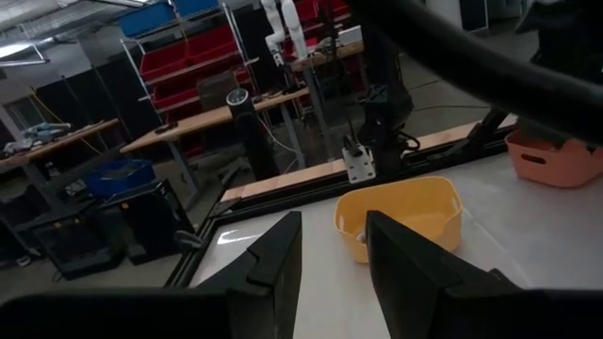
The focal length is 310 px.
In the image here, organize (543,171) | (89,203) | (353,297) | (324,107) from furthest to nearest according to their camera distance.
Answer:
(324,107), (89,203), (543,171), (353,297)

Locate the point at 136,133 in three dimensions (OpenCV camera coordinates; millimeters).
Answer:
(-2104, -491, 3811)

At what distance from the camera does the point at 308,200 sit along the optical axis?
0.591 metres

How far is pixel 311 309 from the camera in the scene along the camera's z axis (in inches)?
14.06

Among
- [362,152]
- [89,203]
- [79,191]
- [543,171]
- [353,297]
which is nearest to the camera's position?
[353,297]

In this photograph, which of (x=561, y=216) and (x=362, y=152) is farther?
(x=362, y=152)

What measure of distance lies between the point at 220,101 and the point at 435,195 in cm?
330.1

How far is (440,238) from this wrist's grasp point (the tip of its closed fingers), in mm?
292

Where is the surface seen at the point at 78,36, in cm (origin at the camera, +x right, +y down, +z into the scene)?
(-287.6, -174.0, 385.7)

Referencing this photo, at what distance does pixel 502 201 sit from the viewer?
41.9 centimetres

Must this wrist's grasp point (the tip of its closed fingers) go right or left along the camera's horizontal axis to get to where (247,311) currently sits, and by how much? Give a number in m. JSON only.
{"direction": "left", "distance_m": 0.018}

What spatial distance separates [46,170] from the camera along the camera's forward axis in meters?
3.144

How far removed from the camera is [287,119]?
306.5 cm

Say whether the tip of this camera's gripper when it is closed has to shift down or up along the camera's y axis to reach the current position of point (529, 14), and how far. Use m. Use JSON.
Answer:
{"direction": "up", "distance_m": 0.197}

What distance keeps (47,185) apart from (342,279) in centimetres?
352.3

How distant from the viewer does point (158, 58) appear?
11.561 ft

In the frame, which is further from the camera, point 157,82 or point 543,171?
point 157,82

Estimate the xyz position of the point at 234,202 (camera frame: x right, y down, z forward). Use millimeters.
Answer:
(-152, 67, 670)

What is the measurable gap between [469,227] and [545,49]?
223 millimetres

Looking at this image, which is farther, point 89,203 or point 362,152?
point 89,203

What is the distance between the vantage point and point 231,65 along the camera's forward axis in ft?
11.577

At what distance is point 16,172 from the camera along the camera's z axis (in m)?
3.001

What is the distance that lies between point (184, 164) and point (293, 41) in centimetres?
172.4

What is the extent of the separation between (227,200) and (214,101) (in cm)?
297.0

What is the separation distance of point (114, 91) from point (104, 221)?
2040mm

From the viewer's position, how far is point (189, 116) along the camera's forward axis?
3.621 m

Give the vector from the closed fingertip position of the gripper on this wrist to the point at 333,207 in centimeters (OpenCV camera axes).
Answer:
(4.3, 4.4, 43.9)
